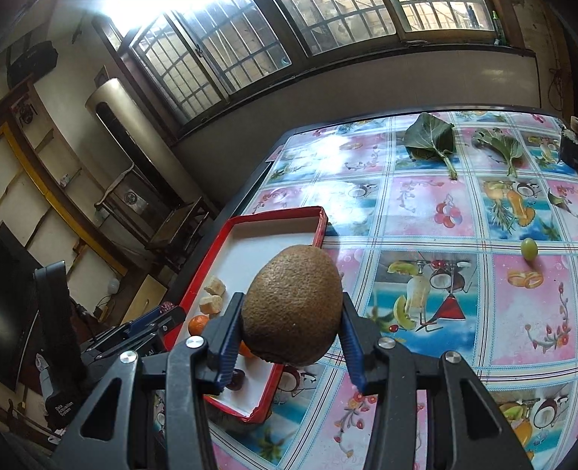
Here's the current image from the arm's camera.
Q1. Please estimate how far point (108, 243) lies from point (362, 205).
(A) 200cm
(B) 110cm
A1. A

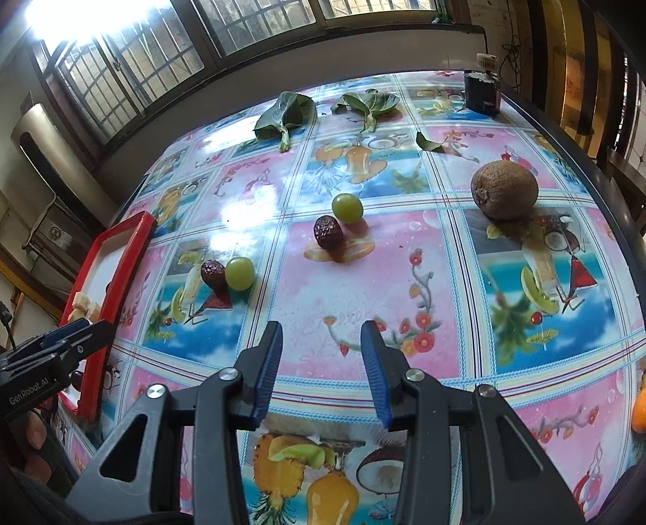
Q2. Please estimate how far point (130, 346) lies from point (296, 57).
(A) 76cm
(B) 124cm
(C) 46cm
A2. B

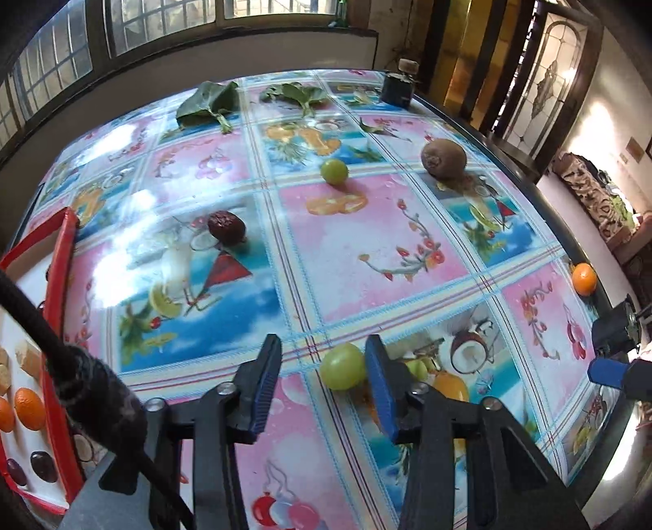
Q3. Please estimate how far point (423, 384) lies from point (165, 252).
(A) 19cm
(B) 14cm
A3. A

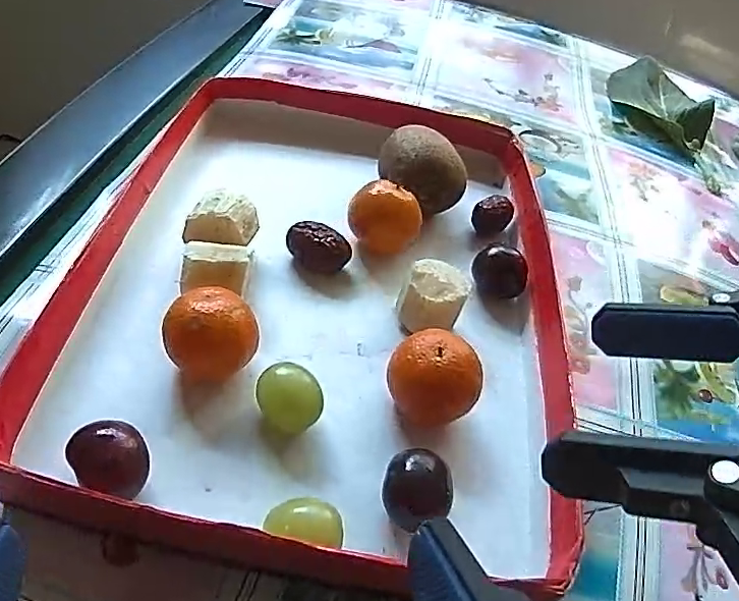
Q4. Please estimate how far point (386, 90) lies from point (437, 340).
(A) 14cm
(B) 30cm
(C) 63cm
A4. B

